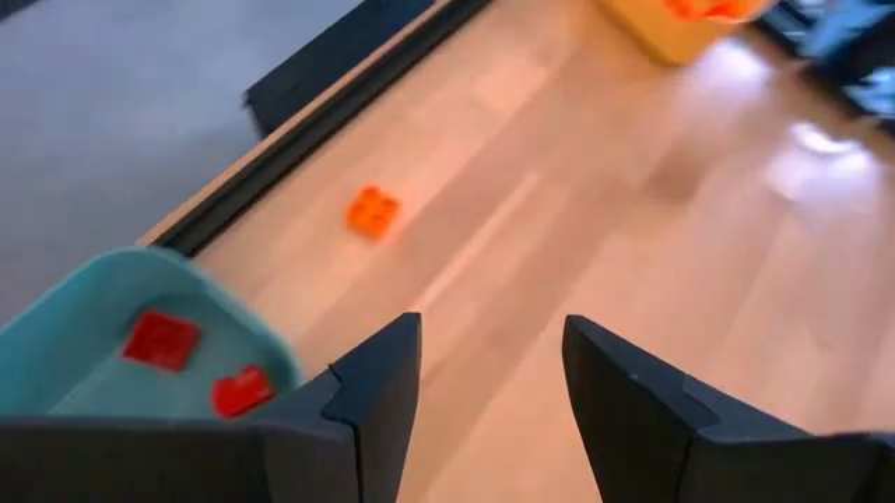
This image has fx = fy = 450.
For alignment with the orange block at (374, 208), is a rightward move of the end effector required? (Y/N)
N
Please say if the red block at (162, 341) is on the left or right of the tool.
left
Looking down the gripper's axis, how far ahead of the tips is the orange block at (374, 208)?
258 millimeters
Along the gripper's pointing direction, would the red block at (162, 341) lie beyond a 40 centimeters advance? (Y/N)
N
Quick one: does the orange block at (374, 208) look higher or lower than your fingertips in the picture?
higher
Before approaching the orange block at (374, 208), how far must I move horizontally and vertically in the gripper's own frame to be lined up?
73 millimeters to the left; 33 millimeters down
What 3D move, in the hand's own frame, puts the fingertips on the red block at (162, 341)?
202 millimeters to the left; 100 millimeters down; 163 millimeters forward
